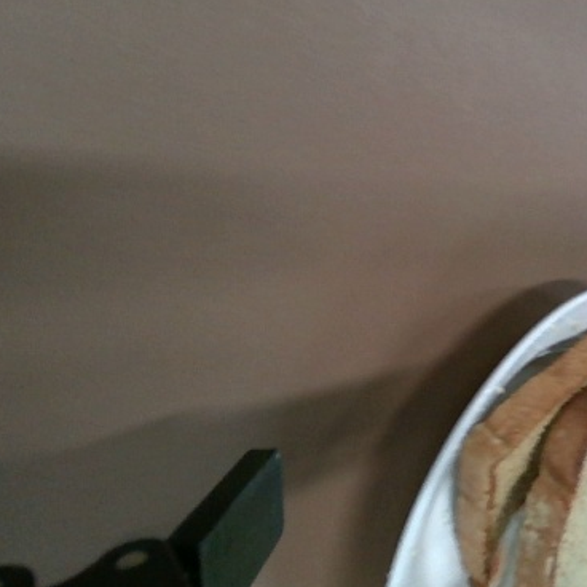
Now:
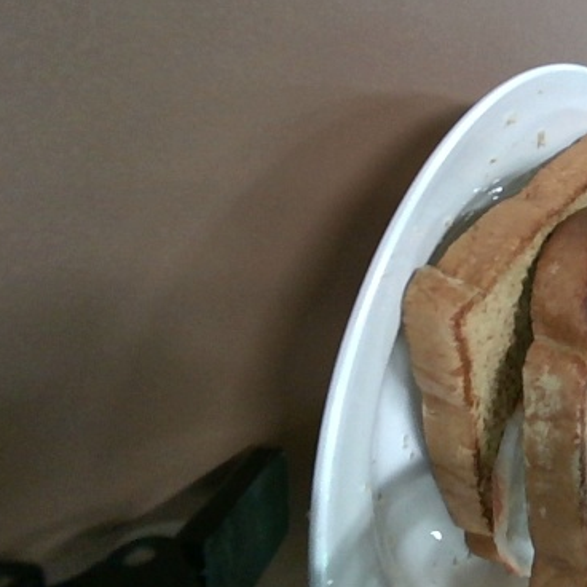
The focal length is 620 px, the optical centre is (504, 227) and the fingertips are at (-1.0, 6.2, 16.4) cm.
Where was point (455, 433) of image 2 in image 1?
[476, 521]
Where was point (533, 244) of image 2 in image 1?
[552, 411]
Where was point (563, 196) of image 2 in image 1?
[580, 376]
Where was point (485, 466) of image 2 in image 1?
[492, 542]
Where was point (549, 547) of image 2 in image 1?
out of view
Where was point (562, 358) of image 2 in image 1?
[554, 494]
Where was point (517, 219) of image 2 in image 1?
[545, 393]
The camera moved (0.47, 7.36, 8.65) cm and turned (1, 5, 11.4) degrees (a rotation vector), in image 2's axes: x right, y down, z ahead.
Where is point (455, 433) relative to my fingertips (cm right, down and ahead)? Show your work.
Match in image 1: (476, 521)
Lens distortion: small
Without the rotation = (476, 521) rotated by (-1, -5, -11.4) degrees = (482, 541)
Disparity in y = 541 - 433 = 108 px
Pixels from centre = 541 - 227 = 314 px
Depth = (focal length · move down - pixels from centre · move ahead) / disparity = (620 · 7.36 - 314 · 8.65) / 108 = (4563.2 - 2716.1) / 108 = 1847.1 / 108 = 17.1 cm
Right of the camera = (x - centre x) · depth / focal length = (455 - 504) · 17.1 / 620 = -1.4 cm
Down from the camera = (y - centre y) · depth / focal length = (433 - 227) · 17.1 / 620 = 5.7 cm
From the fingertips = (right, down, depth) - fingertips = (-1.4, 5.7, 17.1) - (-1.0, 6.2, 16.4) = (-0.4, -0.5, 0.7) cm
Would closing now pinch that exact spot? maybe
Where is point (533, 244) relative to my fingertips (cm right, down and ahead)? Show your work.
Match in image 1: (552, 411)
Lens distortion: small
Without the rotation = (552, 411) rotated by (-1, -5, -11.4) degrees = (535, 414)
Disparity in y = 414 - 244 = 170 px
Pixels from centre = 414 - 227 = 187 px
Depth = (focal length · move down - pixels from centre · move ahead) / disparity = (620 · 7.36 - 187 · 8.65) / 170 = (4563.2 - 1617.55) / 170 = 2945.65 / 170 = 17.3 cm
Right of the camera = (x - centre x) · depth / focal length = (533 - 504) · 17.3 / 620 = 0.8 cm
Down from the camera = (y - centre y) · depth / focal length = (244 - 227) · 17.3 / 620 = 0.5 cm
From the fingertips = (right, down, depth) - fingertips = (0.8, 0.5, 17.3) - (-1.0, 6.2, 16.4) = (1.8, -5.7, 0.9) cm
Would closing now pinch that exact spot? no
